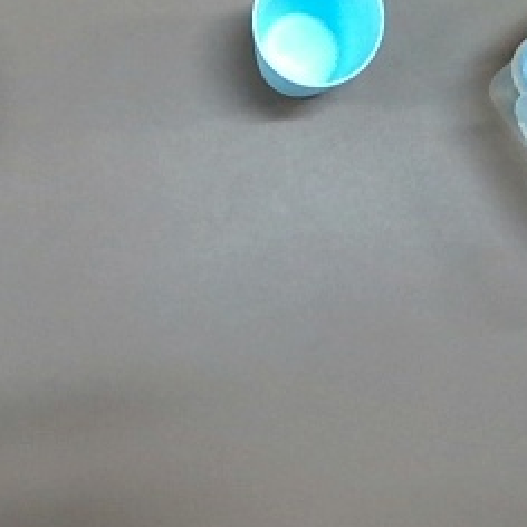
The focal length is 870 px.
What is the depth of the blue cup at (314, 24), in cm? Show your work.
Physical size ≈ 8.1 cm
Endpoints: (253, 24), (382, 24)
Apparent size = 382 − 253 = 129 px
Depth = focal length × physical size ÷ apparent size = 870 × 8.1 ÷ 129 = 54.6 cm
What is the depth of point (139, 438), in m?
0.595
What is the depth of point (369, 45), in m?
0.520
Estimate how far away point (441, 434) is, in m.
0.600
